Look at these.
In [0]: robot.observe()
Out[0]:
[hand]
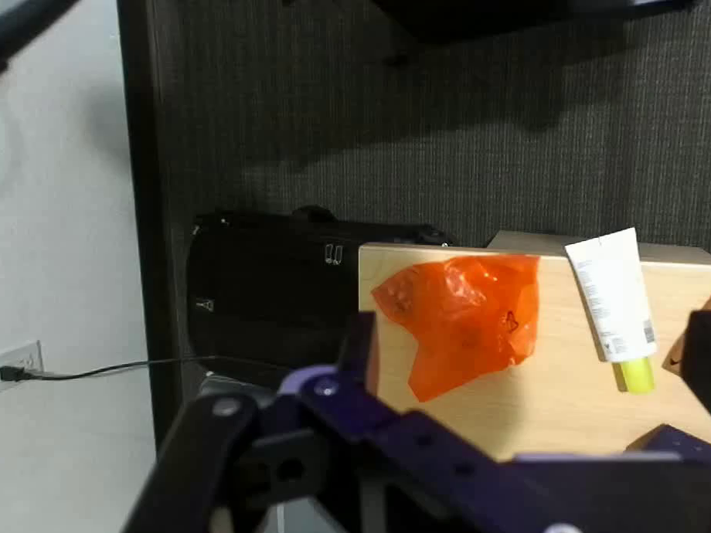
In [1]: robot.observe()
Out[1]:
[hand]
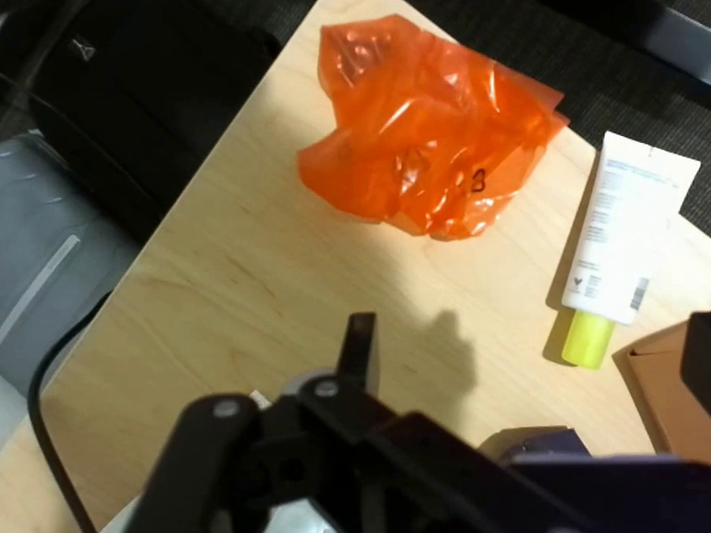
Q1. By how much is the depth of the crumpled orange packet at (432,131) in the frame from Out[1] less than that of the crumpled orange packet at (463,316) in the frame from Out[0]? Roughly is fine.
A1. 181 millimetres.

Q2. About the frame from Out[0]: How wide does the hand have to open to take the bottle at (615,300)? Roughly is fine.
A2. 45 millimetres.

